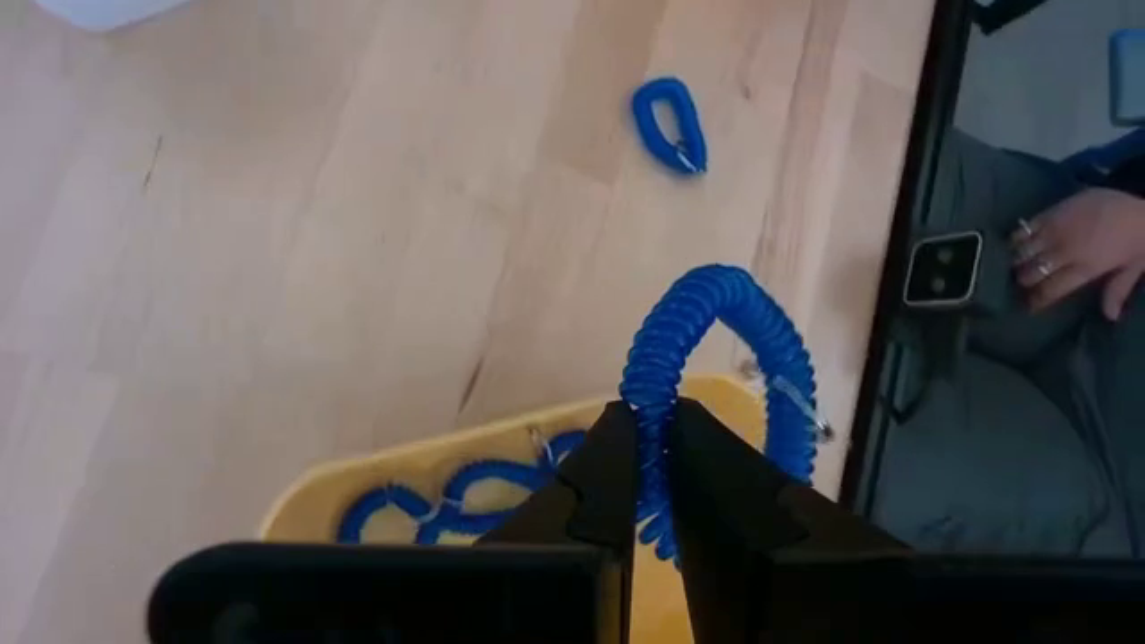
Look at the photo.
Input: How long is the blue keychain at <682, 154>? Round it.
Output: 5 cm.
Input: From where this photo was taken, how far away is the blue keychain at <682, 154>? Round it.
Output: 32 cm.
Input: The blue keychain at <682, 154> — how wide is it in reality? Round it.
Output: 3 cm.
